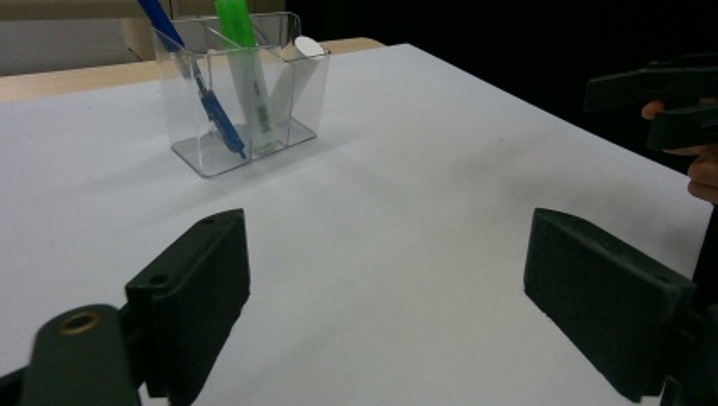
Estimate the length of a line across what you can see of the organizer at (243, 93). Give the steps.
Actual span ~ 13.3 cm
Edge pixels: (162, 103), (325, 78)
Apparent span = sqrt((325 - 162)**2 + (103 - 78)**2) = 165 px
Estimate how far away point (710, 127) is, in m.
0.211
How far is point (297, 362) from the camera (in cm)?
19.7
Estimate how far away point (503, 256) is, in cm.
29.3
